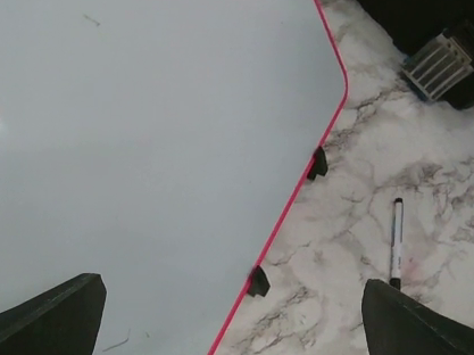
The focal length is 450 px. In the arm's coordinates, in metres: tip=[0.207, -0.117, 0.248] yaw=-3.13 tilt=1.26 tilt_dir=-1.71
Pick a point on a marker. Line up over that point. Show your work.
Marker: at (396, 259)
Where the gripper would land: (125, 340)
Offset right in the picture ≈ 0.304 m
Offset up in the picture ≈ 0.109 m
Picture right, in the arm's axes = (cos(yaw), sin(yaw)) = (cos(-3.13), sin(-3.13)) = (-1.000, -0.012)
Picture up, in the arm's axes = (-sin(yaw), cos(yaw)) = (0.012, -1.000)
Move = offset right × picture right + offset up × picture up = 0.304 × (-1.000, -0.012) + 0.109 × (0.012, -1.000) = (-0.303, -0.113) m
New position = tip + move = (0.207, -0.117) + (-0.303, -0.113) = (-0.096, -0.230) m
Length of the move = √((-0.303)² + (-0.113)²) = 0.323 m
Lined up already (within 0.02 m)? 0.323 ≥ 0.02, so no
